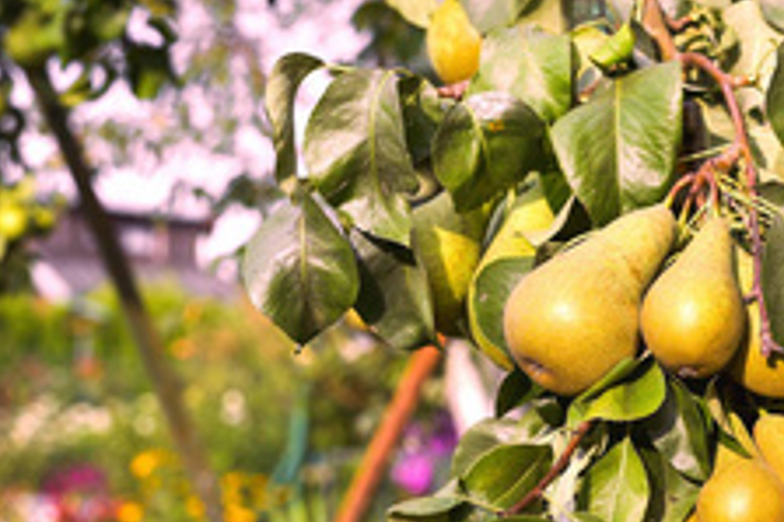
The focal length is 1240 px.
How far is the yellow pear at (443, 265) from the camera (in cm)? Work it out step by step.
Endpoints: (454, 207), (434, 327)
True span ≈ 8.1 cm
Span in pixels = √((454 - 434)² + (327 - 207)²) = 122 px
Depth = focal length · true span / span in pixels = 1240 · 8.1 / 122 = 82.3 cm
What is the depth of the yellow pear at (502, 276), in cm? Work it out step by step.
Endpoints: (536, 186), (486, 357)
True span ≈ 11.4 cm
Span in pixels = √((536 - 486)² + (357 - 186)²) = 178 px
Depth = focal length · true span / span in pixels = 1240 · 11.4 / 178 = 79.4 cm
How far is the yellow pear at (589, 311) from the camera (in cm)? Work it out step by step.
Endpoints: (506, 347), (676, 235)
True span ≈ 11.5 cm
Span in pixels = √((676 - 506)² + (347 - 235)²) = 204 px
Depth = focal length · true span / span in pixels = 1240 · 11.5 / 204 = 69.9 cm
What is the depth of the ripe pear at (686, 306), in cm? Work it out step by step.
Endpoints: (706, 215), (722, 372)
True span ≈ 8.6 cm
Span in pixels = √((722 - 706)² + (372 - 215)²) = 158 px
Depth = focal length · true span / span in pixels = 1240 · 8.6 / 158 = 67.5 cm
